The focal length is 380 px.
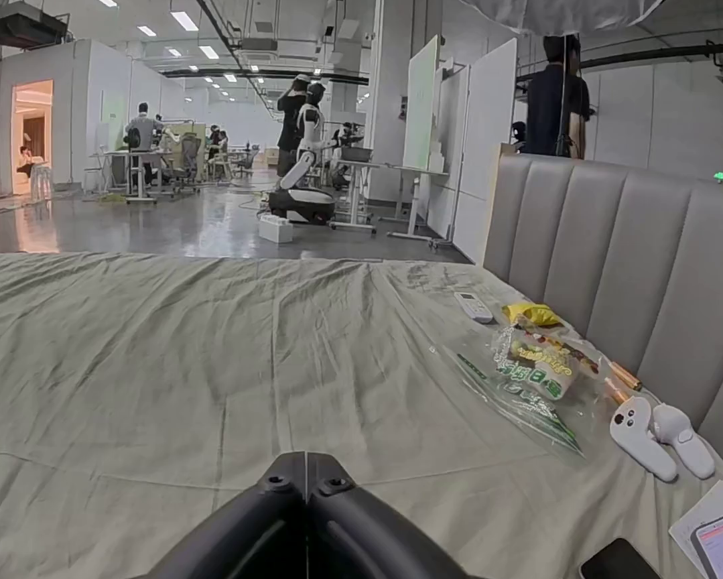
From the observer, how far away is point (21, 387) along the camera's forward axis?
343mm

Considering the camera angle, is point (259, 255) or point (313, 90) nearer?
point (259, 255)

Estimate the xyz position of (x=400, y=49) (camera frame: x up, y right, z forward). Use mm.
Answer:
(3753, 720, 5254)

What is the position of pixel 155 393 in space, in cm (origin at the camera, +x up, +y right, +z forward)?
(-12.9, -25.0, 40.8)

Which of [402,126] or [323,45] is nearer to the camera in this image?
[402,126]

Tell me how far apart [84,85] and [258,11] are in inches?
144.91

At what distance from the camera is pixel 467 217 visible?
3269mm

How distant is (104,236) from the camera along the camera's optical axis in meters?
3.082

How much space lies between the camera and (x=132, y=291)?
0.687 meters

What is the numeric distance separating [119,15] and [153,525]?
28.926 feet

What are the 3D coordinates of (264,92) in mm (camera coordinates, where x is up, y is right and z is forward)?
(3787, -1753, 6475)

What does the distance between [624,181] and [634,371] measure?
1.129 ft

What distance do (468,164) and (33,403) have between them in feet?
11.302

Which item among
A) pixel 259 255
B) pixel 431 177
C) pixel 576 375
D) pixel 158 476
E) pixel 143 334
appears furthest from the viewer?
pixel 431 177

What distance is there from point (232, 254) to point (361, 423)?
265.2 cm

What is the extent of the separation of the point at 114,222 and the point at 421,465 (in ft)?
14.590

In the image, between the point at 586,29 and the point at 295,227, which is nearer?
the point at 586,29

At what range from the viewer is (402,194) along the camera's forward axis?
5.124 meters

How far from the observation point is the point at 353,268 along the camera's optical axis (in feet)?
3.296

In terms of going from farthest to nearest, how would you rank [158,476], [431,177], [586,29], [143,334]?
[431,177] > [586,29] > [143,334] > [158,476]

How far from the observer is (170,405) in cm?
39.4

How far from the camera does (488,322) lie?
2.424 feet

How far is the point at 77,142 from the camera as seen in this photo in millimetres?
5211
